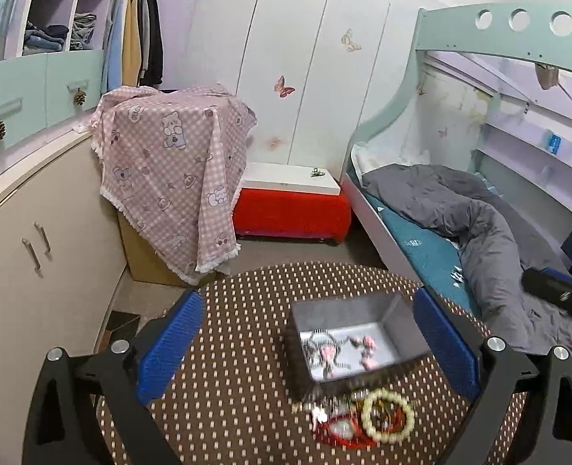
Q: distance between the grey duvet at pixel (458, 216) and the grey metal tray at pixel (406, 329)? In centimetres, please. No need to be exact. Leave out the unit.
101
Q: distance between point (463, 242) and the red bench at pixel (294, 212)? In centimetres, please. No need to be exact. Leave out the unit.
90
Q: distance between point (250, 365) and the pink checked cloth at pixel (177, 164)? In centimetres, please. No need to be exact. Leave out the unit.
78
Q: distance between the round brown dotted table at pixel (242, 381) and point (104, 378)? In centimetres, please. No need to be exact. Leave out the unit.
23
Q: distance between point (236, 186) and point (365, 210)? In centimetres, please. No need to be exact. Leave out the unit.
69
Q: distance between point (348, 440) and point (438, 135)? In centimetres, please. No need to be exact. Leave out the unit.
199
